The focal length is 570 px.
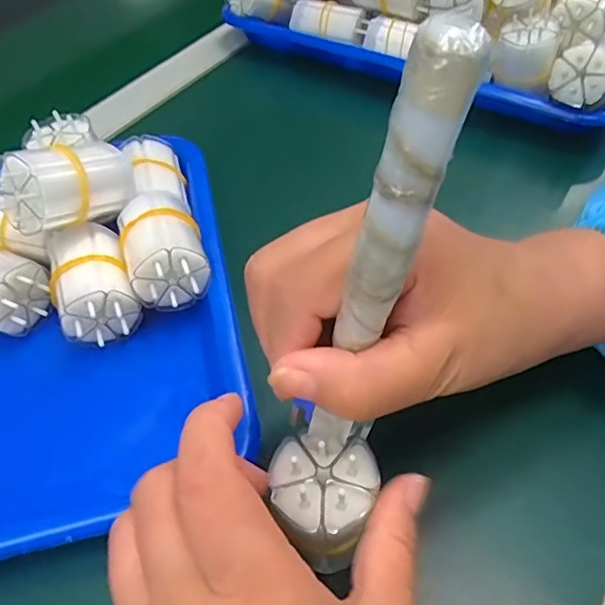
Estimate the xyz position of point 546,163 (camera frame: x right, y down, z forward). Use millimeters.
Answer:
(173, -98, 399)

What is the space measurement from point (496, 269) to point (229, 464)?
105 millimetres

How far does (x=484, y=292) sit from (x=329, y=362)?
5.6 cm

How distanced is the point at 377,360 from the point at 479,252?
5.0 cm

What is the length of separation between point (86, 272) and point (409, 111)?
20.9 centimetres

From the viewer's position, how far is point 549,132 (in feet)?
1.323

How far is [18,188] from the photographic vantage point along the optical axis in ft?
0.903

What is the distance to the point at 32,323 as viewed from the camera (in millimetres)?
306

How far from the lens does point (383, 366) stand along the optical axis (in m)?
0.178

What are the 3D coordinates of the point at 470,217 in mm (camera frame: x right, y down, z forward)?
(123, -62, 414)

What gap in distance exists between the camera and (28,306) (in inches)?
11.89

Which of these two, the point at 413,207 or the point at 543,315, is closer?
the point at 413,207

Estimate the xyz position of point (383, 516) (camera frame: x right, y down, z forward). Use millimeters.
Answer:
(28, 73, 195)

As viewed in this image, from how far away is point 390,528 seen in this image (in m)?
0.192

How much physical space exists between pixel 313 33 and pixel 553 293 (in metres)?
0.336

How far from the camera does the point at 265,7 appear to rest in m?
0.466

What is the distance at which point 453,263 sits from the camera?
0.594ft

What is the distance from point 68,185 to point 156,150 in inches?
3.33

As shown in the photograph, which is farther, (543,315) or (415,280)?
(543,315)

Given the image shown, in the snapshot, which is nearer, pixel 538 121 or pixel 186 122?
pixel 538 121

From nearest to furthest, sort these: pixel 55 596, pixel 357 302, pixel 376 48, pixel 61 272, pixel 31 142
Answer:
pixel 357 302 < pixel 55 596 < pixel 61 272 < pixel 31 142 < pixel 376 48

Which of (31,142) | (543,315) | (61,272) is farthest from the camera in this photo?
(31,142)

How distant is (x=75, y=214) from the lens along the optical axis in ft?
0.951
